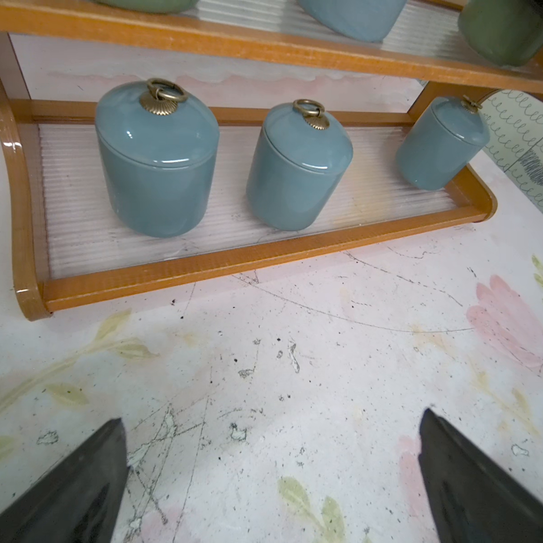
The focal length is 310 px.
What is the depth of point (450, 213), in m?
0.372
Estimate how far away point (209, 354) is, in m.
0.227
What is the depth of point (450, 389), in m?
0.277
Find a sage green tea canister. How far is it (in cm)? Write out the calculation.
Position in the image: (156, 127)
Endpoints: (103, 168), (217, 147)
Size in pixels = sqrt((217 - 103)^2 + (168 - 147)^2) = 116 px
Real size: about 7.2 cm
Depth = focal length * real size / size in pixels = 310 * 7.2 / 116 = 19.2 cm
